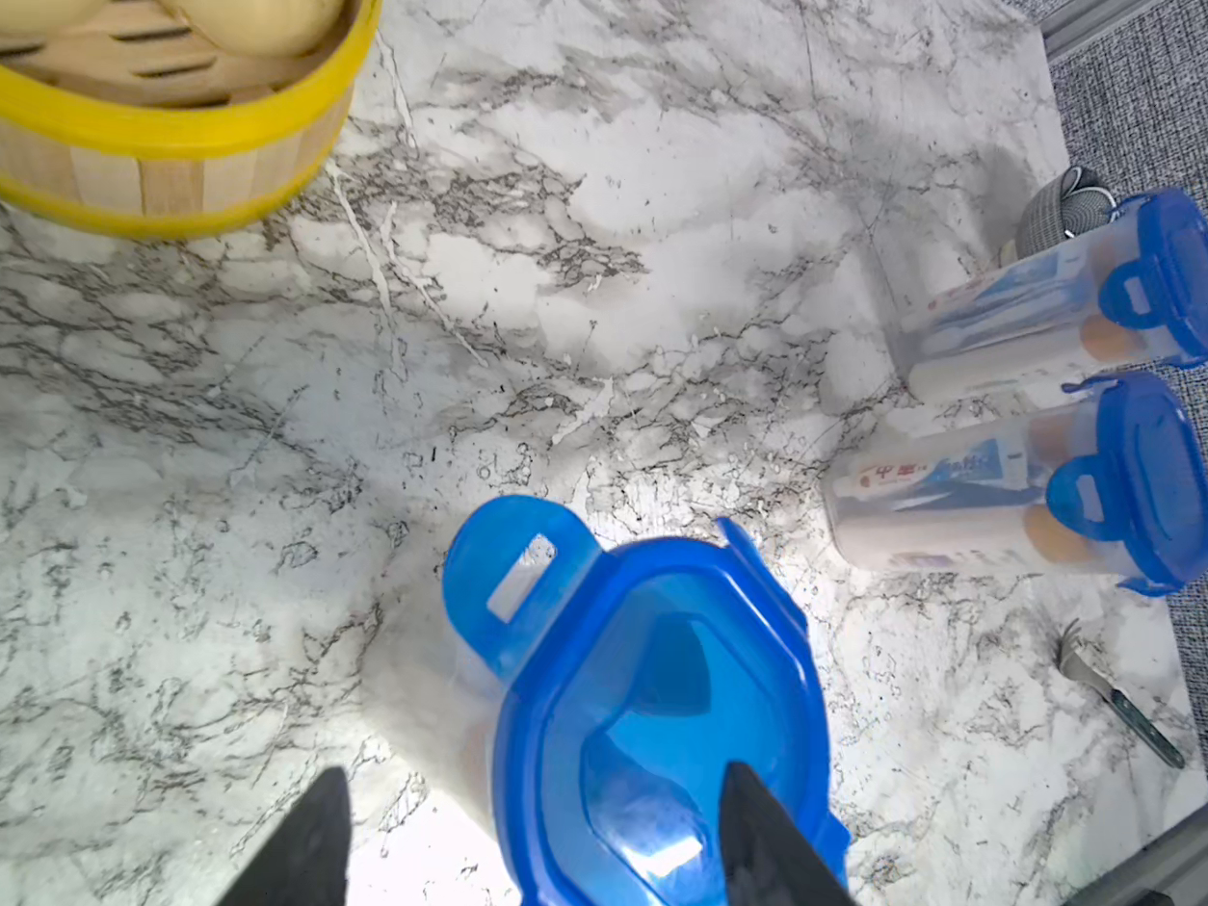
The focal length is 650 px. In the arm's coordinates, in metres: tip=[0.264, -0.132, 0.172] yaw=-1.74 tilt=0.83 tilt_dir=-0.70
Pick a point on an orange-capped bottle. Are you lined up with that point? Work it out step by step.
Orange-capped bottle: pixel (1044, 530)
Going straight down, the gripper lands at: (475, 767)
Error right in the image ~ 0.284 m
Error up in the image ~ 0.050 m
Image right, in the arm's axes = (cos(yaw), sin(yaw)) = (cos(-1.74), sin(-1.74)) = (-0.168, -0.986)
Image up, in the arm's axes = (-sin(yaw), cos(yaw)) = (0.986, -0.168)
Move = error right * image right + error up * image up = 0.284 * (-0.168, -0.986) + 0.050 * (0.986, -0.168) = (0.002, -0.288) m
Target = tip + move = (0.264, -0.132) + (0.002, -0.288) = (0.266, -0.420) m
Length of the move = sqrt(0.002**2 + (-0.288)**2) = 0.288 m
Lined up (within 0.02 m)? 0.288 >= 0.02, so no
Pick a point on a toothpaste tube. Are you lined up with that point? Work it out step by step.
Toothpaste tube: pixel (948, 472)
Going straight down, the gripper lands at: (475, 767)
Error right in the image ~ 0.283 m
Error up in the image ~ 0.079 m
Image right, in the arm's axes = (cos(yaw), sin(yaw)) = (cos(-1.74), sin(-1.74)) = (-0.168, -0.986)
Image up, in the arm's axes = (-sin(yaw), cos(yaw)) = (0.986, -0.168)
Move = error right * image right + error up * image up = 0.283 * (-0.168, -0.986) + 0.079 * (0.986, -0.168) = (0.030, -0.292) m
Target = tip + move = (0.264, -0.132) + (0.030, -0.292) = (0.294, -0.424) m
Length of the move = sqrt(0.030**2 + (-0.292)**2) = 0.294 m
Lined up (within 0.02 m)? 0.294 >= 0.02, so no
